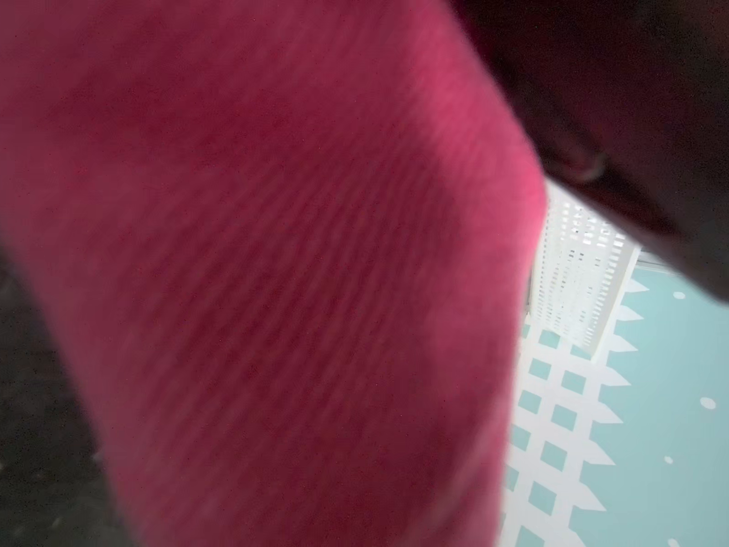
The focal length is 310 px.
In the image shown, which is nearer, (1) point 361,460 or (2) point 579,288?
(1) point 361,460

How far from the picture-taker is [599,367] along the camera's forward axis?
566mm

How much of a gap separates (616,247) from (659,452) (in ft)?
1.093

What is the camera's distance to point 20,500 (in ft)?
0.186

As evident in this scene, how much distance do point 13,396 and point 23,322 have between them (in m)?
0.013

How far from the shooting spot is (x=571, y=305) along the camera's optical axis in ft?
1.559

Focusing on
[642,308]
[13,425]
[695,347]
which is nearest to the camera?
[13,425]

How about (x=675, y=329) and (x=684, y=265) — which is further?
(x=675, y=329)

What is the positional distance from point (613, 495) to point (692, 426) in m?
0.151

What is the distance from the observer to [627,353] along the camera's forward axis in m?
0.564

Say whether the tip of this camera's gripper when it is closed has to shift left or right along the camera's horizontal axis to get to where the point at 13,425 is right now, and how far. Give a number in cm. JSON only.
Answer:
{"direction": "left", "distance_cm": 6.0}

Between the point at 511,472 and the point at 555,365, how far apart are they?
19.5 centimetres

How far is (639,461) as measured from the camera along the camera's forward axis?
0.481 meters

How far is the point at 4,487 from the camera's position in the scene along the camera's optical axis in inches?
2.14

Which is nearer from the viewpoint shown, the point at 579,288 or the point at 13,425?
the point at 13,425

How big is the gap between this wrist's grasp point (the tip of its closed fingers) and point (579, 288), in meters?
0.456

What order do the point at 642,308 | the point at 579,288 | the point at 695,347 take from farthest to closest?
the point at 642,308 > the point at 695,347 > the point at 579,288

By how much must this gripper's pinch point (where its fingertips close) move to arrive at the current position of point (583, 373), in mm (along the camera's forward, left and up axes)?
(474, -389, -114)

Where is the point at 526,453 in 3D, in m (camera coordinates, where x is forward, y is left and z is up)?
(0.529, -0.265, -0.275)

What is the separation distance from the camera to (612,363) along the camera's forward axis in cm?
56.4

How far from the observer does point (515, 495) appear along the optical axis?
0.500 meters

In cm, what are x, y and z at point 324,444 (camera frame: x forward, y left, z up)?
(5.2, 0.7, -2.7)

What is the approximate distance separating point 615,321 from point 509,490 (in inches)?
13.61

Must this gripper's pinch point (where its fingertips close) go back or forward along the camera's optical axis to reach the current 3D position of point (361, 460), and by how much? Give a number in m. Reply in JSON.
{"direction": "back", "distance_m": 0.041}

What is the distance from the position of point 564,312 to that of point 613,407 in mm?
175

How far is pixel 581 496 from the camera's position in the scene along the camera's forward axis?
18.82 inches

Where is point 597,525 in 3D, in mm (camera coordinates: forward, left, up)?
(455, -322, -326)
